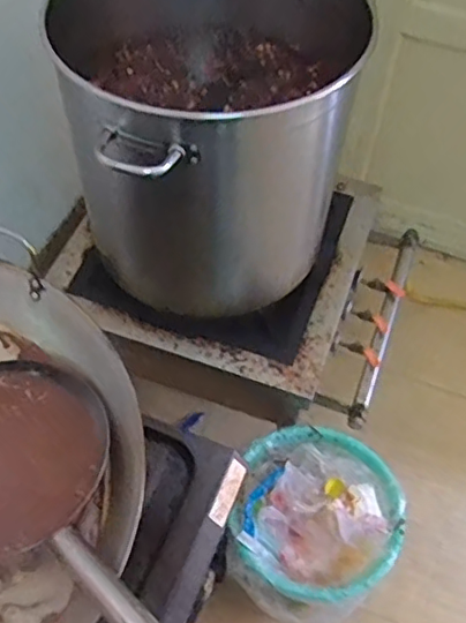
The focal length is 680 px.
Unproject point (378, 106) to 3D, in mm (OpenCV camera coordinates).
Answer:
(356, -500, 1693)

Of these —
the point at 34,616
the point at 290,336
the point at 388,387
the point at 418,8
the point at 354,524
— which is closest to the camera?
the point at 34,616

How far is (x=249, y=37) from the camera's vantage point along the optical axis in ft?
3.899

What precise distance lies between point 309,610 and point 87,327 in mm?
626

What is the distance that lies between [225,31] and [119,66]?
19.3 centimetres

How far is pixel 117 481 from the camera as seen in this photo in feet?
2.403

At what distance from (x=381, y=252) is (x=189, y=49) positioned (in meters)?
0.560

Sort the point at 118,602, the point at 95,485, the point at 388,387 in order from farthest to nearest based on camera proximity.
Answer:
the point at 388,387 → the point at 95,485 → the point at 118,602

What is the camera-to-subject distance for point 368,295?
4.409 ft

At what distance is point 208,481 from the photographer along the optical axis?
855 millimetres

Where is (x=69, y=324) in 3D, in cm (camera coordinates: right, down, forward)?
(-19.5, 1.6, 80.1)

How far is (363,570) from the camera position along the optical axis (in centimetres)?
108.6

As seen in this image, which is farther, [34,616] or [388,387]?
[388,387]

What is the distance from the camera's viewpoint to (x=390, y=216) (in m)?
1.725

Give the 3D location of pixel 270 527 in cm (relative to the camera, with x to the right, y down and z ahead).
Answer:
(6.2, 35.9, 110.9)

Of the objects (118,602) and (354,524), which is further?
(354,524)

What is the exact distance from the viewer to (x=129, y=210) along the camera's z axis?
109.6cm

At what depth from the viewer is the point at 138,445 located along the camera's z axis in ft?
2.342

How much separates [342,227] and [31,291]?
2.308 ft

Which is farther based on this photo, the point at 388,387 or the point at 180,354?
the point at 388,387

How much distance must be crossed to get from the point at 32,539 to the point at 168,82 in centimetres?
76.2

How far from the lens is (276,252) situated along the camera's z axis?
45.92 inches

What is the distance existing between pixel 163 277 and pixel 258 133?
0.310 meters
